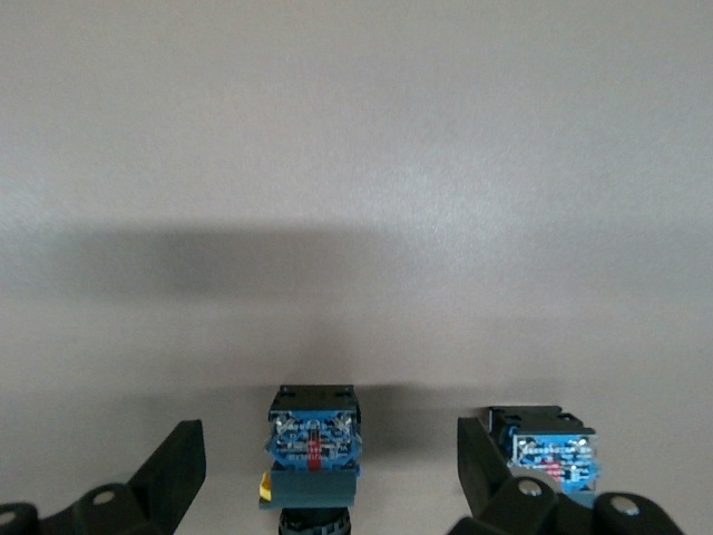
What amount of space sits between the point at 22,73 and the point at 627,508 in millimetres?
238

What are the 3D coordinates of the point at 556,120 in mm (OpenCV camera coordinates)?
(81, -61, 175)

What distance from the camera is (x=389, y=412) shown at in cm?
18.3

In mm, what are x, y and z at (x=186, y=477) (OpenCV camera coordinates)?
(-54, 65, 133)

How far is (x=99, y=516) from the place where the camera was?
0.10 meters

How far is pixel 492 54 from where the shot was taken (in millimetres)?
172

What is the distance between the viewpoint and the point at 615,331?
0.603 ft

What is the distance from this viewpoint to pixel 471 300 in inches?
7.09

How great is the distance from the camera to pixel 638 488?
19.0cm

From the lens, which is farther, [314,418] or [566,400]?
[566,400]

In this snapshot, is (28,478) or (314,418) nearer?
(314,418)

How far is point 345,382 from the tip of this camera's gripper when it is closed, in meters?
0.02

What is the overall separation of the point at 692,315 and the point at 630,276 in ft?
0.11

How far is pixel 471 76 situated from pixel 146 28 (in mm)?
129

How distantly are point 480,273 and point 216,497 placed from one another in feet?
0.48

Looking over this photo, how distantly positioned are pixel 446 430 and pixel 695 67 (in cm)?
18.3

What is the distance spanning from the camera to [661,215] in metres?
0.18

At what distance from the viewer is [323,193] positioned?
0.570ft

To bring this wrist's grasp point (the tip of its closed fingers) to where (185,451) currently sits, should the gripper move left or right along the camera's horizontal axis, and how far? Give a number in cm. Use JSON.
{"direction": "left", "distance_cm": 4.3}

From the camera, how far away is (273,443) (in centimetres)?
15.3

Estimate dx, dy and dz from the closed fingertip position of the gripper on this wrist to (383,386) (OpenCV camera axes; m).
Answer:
(0.021, -0.011, 0.018)

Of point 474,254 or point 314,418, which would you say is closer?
point 314,418

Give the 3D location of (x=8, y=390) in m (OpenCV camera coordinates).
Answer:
(-0.143, 0.050, 0.174)

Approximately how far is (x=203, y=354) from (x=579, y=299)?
159 mm

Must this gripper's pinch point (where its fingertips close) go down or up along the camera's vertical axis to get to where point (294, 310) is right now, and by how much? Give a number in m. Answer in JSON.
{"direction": "up", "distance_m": 0.043}
